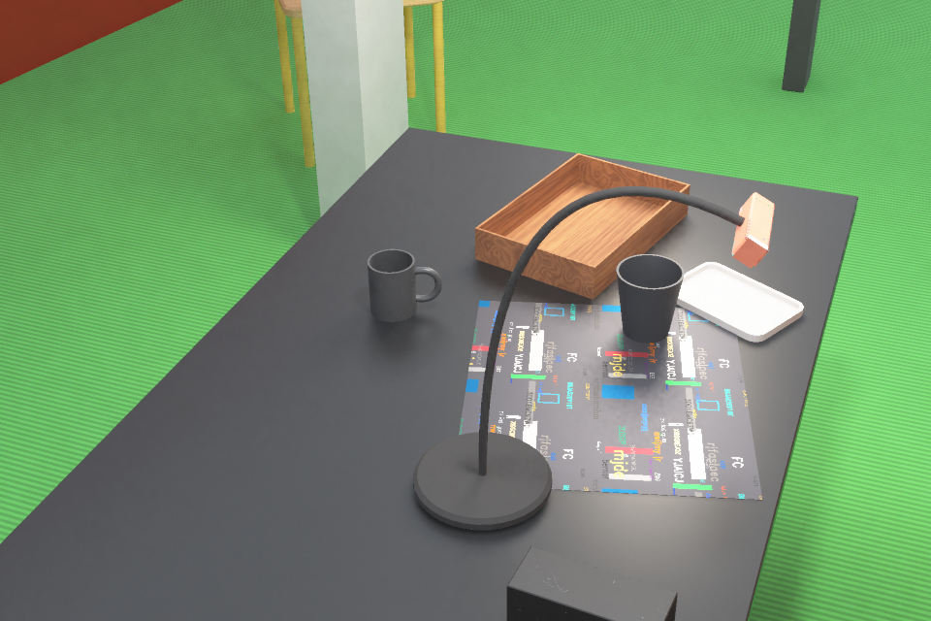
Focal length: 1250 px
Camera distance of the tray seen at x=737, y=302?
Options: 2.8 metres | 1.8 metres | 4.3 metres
1.8 metres
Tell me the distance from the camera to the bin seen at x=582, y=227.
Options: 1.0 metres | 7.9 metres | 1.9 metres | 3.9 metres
1.9 metres
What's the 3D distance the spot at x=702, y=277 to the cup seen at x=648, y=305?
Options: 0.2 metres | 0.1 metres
0.2 metres
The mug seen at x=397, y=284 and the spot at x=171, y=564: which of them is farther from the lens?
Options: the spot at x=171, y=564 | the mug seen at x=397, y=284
the mug seen at x=397, y=284
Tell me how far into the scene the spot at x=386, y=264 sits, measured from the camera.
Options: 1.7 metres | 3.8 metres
1.7 metres
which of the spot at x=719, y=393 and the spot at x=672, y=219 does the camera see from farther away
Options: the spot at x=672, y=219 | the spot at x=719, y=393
the spot at x=672, y=219
